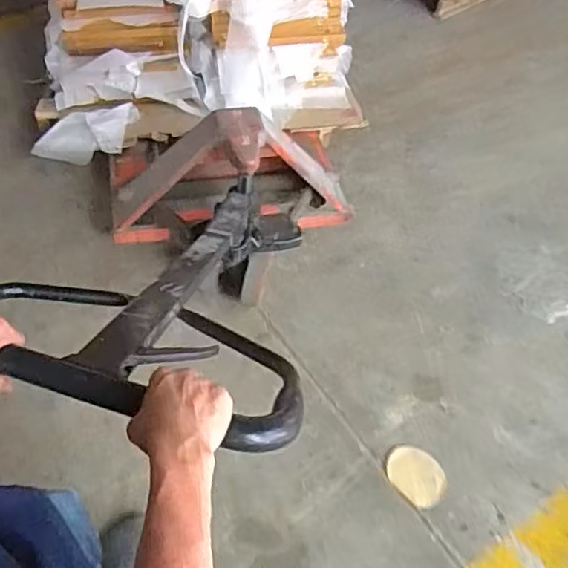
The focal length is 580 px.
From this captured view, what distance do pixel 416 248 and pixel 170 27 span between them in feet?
3.33

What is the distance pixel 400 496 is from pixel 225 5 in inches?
54.16

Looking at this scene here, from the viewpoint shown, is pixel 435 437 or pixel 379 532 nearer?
pixel 379 532

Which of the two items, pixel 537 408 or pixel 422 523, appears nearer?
pixel 422 523

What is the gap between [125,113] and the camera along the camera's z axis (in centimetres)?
184.1

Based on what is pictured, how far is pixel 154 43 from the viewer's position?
1743 millimetres

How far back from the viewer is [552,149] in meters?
2.22

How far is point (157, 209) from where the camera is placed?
1620 mm

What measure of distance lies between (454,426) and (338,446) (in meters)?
0.29

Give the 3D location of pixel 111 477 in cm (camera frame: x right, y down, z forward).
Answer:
(-39.9, 42.4, 136.4)

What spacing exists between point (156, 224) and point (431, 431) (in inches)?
33.39

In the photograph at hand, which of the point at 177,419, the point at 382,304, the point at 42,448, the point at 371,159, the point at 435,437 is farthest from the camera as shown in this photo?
the point at 371,159

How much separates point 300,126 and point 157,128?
46.7 cm

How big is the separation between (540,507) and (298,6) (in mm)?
1409

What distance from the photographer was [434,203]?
6.545 feet

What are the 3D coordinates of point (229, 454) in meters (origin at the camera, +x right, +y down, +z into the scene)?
(-0.140, 0.372, 1.424)

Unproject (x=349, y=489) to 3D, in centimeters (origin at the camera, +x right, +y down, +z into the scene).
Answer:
(12.0, 42.6, 142.5)

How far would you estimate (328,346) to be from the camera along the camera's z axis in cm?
164.2

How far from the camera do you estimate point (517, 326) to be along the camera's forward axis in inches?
69.01

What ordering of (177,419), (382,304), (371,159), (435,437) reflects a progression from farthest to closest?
(371,159) > (382,304) > (435,437) > (177,419)

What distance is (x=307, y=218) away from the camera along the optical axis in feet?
5.61

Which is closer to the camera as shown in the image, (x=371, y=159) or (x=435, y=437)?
(x=435, y=437)

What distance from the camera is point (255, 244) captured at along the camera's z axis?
54.46 inches
